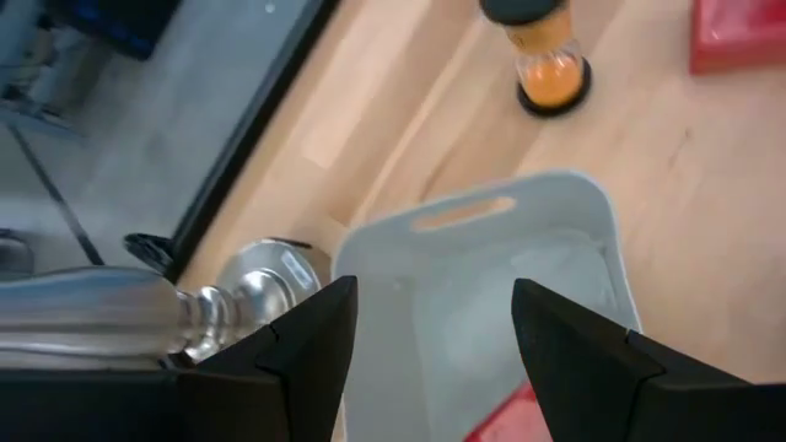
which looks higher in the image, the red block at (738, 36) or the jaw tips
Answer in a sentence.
In the image, the red block at (738, 36) appears higher than the jaw tips.
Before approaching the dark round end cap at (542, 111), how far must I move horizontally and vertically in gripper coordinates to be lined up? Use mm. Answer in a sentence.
The sideways and vertical offset from the gripper's axis to the dark round end cap at (542, 111) is 84 millimeters to the right and 37 millimeters up.
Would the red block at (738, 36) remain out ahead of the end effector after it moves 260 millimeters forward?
no
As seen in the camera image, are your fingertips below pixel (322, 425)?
No.
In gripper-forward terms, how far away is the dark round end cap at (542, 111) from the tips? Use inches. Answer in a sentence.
Depth-wise, along the approach, the dark round end cap at (542, 111) lies in front of the fingers by 6.7 inches.
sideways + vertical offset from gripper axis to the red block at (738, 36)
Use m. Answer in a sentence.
Aligning the claw with the red block at (738, 36) in the gripper frame takes 0.160 meters to the right and 0.077 meters up.
